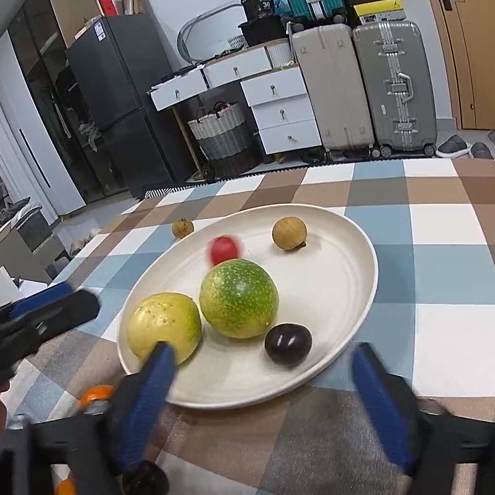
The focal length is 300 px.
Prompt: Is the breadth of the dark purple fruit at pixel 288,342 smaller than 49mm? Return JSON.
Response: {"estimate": true}

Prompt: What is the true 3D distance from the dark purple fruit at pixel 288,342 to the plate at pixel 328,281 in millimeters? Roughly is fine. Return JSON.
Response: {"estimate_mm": 73}

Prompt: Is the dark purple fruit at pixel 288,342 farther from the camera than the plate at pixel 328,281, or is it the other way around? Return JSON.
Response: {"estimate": "plate"}

